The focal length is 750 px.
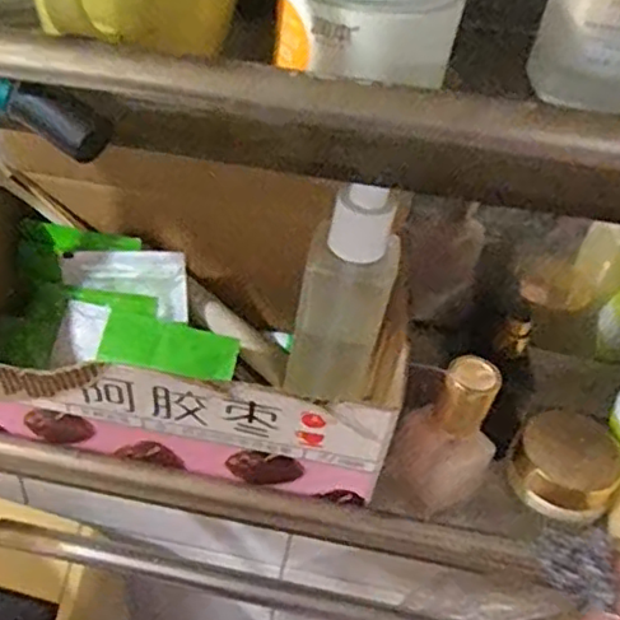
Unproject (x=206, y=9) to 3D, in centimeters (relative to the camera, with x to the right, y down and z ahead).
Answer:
(-3.5, -10.0, 25.0)

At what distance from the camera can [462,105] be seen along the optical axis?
21.6 centimetres

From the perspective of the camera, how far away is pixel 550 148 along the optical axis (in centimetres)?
21.9

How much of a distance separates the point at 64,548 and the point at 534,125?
0.39 meters

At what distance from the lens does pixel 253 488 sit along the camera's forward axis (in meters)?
0.38

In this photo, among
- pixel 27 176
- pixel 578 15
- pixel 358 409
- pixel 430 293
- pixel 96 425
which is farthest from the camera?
pixel 430 293

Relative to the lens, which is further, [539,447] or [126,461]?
[539,447]

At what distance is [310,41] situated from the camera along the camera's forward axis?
0.24 metres

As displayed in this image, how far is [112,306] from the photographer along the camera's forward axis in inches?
16.50

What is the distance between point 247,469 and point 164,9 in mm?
218

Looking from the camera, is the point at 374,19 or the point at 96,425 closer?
the point at 374,19

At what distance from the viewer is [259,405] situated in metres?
0.33

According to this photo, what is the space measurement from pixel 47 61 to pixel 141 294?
21.6 centimetres

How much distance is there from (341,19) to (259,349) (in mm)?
248

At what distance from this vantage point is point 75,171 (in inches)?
15.95

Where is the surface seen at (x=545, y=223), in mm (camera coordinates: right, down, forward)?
(158, -59, 540)

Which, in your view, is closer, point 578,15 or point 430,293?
point 578,15

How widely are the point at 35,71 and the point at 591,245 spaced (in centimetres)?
39.9

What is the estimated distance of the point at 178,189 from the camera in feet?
1.33

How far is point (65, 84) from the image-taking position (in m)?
0.22

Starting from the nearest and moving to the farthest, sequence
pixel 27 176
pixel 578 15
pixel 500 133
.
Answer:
1. pixel 500 133
2. pixel 578 15
3. pixel 27 176

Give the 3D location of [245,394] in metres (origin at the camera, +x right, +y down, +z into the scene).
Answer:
(-0.029, 0.037, 0.328)

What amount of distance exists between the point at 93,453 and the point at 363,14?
9.96 inches
